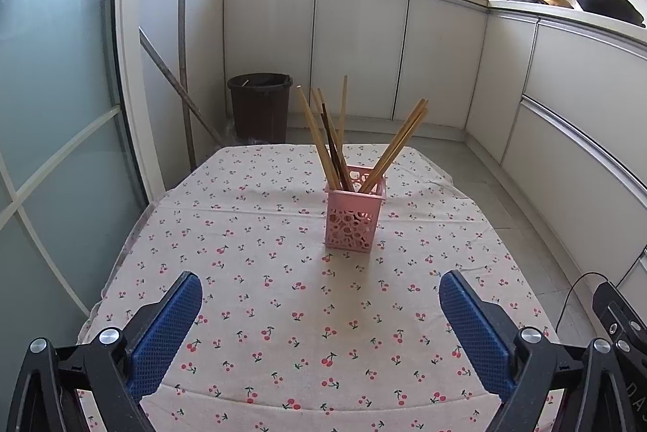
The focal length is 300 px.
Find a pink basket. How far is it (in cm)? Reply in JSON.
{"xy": [352, 212], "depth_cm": 38.4}
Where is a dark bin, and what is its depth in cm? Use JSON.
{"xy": [260, 96], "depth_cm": 102.3}
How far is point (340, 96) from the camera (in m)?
1.313
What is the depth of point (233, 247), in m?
0.412
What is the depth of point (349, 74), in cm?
125.2
